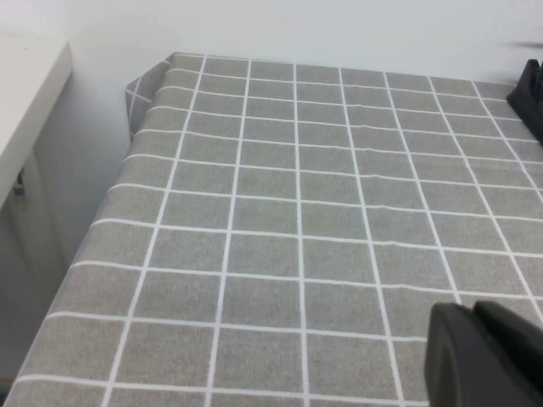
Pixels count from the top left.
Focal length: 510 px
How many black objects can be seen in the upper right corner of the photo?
There is one black object there.
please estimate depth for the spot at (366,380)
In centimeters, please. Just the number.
27.8
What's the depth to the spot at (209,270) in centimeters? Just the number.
32.9
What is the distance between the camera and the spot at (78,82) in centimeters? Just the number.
59.0
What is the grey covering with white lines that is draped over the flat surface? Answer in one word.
Cloth
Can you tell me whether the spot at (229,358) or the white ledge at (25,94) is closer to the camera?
spot at (229,358)
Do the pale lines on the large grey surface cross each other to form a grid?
Yes, they do.
